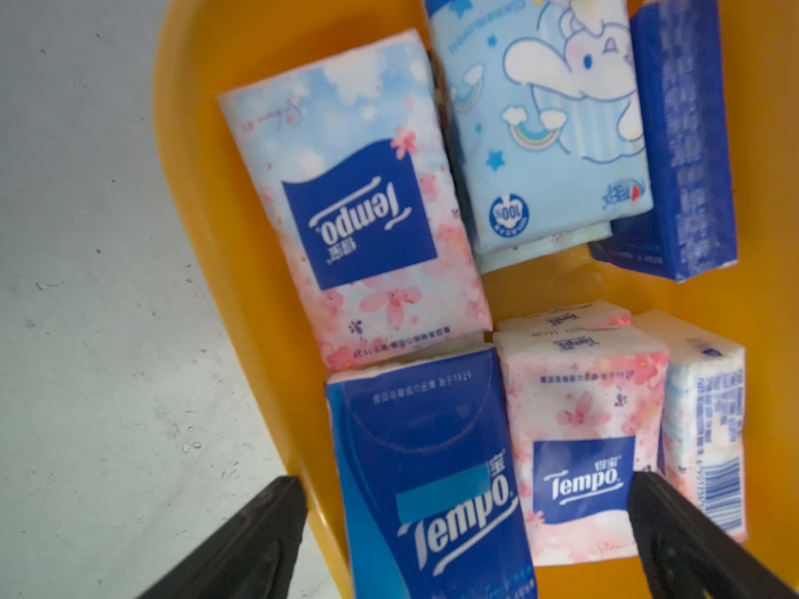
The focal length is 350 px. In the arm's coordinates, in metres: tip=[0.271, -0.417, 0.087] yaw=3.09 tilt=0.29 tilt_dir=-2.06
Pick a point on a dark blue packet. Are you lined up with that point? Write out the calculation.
Dark blue packet: pixel (677, 242)
Going straight down, the gripper lands at: (451, 486)
Offset right in the image ≈ 0.066 m
Offset up in the image ≈ 0.060 m
Image right, in the arm's axes = (cos(yaw), sin(yaw)) = (cos(3.09), sin(3.09)) = (-0.999, 0.052)
Image up, in the arm's axes = (-sin(yaw), cos(yaw)) = (-0.052, -0.999)
Move = offset right × image right + offset up × image up = 0.066 × (-0.999, 0.052) + 0.060 × (-0.052, -0.999) = (-0.069, -0.057) m
New position = tip + move = (0.271, -0.417) + (-0.069, -0.057) = (0.202, -0.474) m
Distance to move = √((-0.069)² + (-0.057)²) = 0.089 m
Lined up (within 0.02 m)? 0.089 ≥ 0.02, so no
